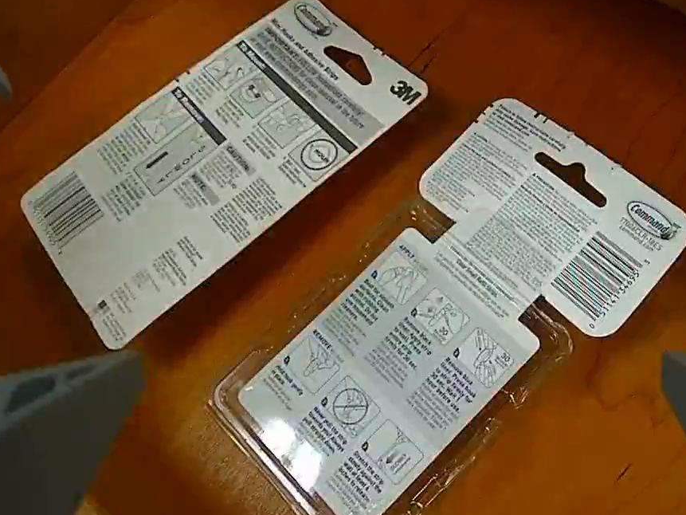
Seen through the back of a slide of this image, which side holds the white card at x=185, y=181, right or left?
right
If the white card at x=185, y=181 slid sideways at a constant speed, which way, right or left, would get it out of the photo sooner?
left
